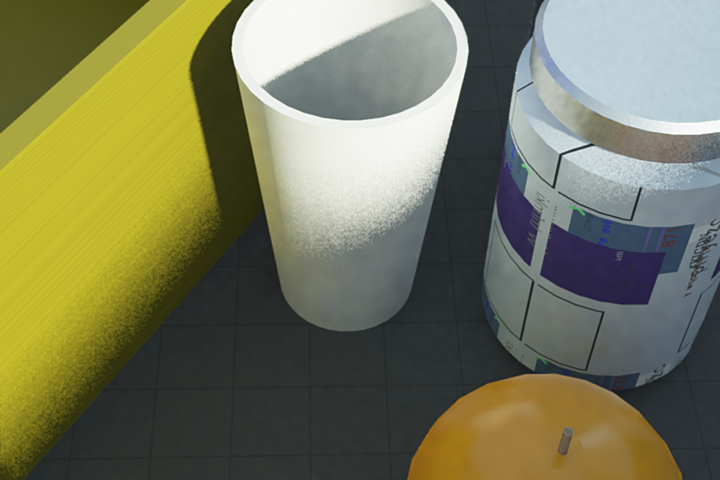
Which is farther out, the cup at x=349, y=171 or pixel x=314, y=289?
Pixel x=314, y=289

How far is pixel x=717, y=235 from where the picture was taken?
34.5cm

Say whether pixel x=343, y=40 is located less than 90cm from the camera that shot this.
Yes

